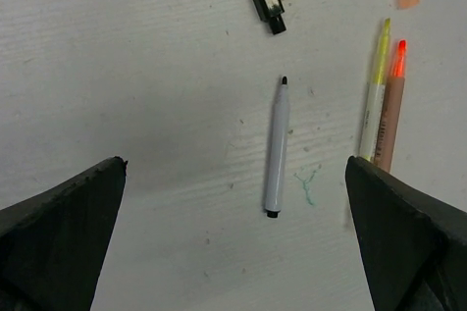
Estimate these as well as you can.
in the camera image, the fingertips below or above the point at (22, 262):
above
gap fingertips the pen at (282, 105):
9.5 cm
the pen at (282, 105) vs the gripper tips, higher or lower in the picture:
higher
